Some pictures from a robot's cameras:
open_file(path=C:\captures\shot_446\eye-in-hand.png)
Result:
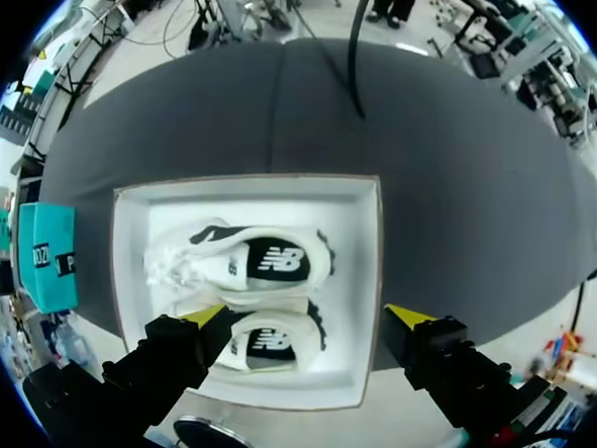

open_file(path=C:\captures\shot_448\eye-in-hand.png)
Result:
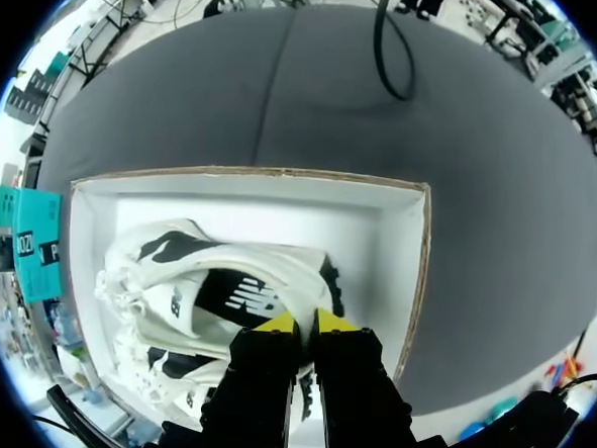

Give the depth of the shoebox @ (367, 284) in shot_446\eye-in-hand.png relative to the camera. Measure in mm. About 223 mm from the camera.
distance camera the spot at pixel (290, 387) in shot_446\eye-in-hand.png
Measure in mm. Around 212 mm.
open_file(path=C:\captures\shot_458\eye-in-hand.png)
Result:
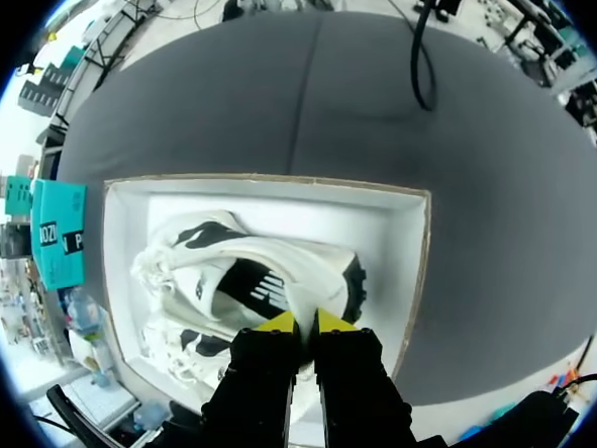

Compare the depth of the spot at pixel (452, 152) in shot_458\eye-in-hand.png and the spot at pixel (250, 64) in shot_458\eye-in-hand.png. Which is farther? The farther one is the spot at pixel (250, 64) in shot_458\eye-in-hand.png.
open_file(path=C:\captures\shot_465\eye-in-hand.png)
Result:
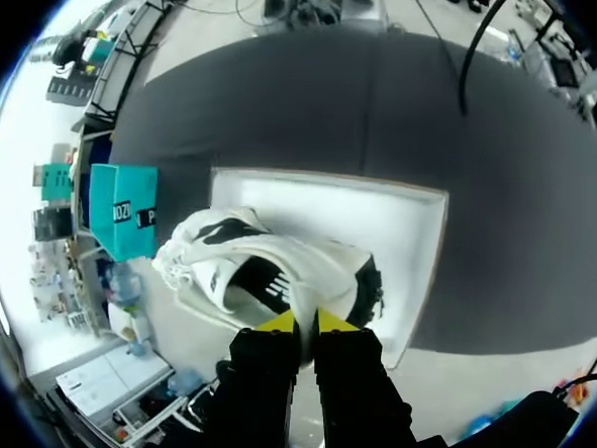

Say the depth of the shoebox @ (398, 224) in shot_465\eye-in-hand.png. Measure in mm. About 342 mm.
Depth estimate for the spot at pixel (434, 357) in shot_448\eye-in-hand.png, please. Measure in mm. 190 mm.
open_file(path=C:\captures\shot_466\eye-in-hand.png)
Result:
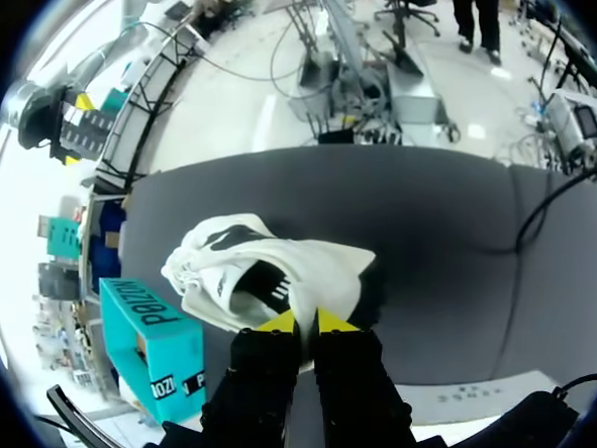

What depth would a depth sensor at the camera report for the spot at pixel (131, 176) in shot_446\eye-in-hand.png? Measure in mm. It's 345 mm away.
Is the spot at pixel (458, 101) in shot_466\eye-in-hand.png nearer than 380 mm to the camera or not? Nope.
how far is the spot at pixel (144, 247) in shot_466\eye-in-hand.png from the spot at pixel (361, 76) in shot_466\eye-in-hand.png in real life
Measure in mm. Roughly 1215 mm.
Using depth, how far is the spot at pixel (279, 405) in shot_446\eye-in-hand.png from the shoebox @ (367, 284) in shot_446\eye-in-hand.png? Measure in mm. Estimated: 201 mm.
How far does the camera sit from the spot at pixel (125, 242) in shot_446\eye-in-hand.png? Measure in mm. Approximately 263 mm.
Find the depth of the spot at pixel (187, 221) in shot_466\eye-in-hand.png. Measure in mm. The depth is 493 mm.
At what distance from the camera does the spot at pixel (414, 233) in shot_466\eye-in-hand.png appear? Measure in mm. It's roughly 286 mm from the lens.
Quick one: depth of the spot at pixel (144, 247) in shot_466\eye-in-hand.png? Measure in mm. It's 586 mm away.
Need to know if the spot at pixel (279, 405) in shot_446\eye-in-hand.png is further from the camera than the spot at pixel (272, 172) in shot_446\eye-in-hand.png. Nope.
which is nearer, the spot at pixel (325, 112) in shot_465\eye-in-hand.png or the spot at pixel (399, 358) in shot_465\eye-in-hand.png It's the spot at pixel (399, 358) in shot_465\eye-in-hand.png.
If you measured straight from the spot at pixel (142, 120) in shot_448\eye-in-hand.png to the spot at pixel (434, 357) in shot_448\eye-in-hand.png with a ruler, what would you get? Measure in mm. roughly 552 mm
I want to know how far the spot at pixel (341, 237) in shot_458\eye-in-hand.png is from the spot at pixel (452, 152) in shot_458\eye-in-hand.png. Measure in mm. I get 192 mm.
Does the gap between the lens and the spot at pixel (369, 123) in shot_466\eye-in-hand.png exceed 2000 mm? Nope.
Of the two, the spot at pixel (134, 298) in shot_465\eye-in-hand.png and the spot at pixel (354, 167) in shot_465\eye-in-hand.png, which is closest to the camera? Should be the spot at pixel (354, 167) in shot_465\eye-in-hand.png.
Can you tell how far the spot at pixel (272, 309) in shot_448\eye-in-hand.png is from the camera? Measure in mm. 154 mm or so.
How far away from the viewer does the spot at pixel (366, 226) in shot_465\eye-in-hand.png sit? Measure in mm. Depth: 362 mm.
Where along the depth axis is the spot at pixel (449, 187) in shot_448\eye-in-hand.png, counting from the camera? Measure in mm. About 199 mm.
